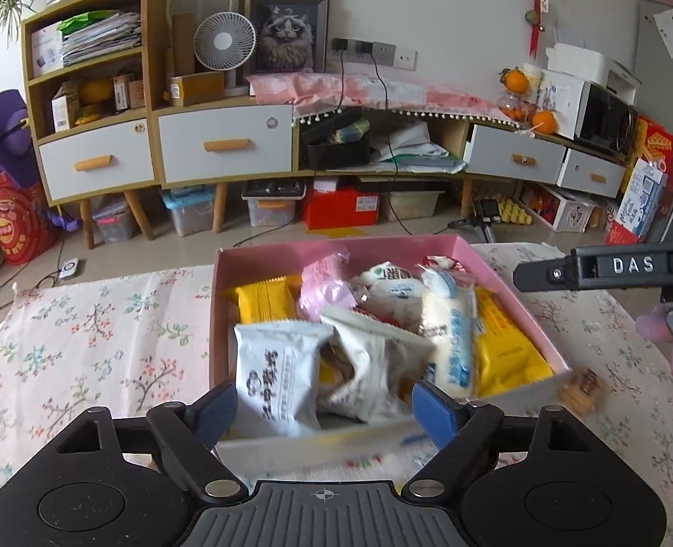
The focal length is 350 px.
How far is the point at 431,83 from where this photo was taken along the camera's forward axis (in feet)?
3.774

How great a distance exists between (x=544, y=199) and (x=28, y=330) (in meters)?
1.704

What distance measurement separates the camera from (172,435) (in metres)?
0.073

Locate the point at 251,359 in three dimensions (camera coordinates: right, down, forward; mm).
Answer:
(-51, 51, 201)

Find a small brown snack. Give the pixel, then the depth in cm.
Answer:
(580, 393), 22.5 cm

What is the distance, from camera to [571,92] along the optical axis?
993 mm

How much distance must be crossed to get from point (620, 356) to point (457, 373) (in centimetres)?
25.2

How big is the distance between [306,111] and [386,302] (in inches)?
29.91

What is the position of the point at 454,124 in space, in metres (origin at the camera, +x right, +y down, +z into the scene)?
(0.388, -0.494, 1.028)

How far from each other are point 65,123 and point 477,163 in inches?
50.08

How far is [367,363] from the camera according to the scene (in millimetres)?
199

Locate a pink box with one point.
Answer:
(221, 279)

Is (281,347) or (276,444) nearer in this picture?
(276,444)

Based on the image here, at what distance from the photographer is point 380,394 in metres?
0.194

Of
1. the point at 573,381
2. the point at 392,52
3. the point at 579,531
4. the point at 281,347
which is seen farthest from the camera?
the point at 392,52

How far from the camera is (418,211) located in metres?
1.177

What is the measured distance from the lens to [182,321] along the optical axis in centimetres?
29.3

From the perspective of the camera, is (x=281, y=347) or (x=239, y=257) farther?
(x=239, y=257)

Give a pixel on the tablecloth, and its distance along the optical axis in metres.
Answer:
[83, 344], 0.255 metres

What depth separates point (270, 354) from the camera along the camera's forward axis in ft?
0.665
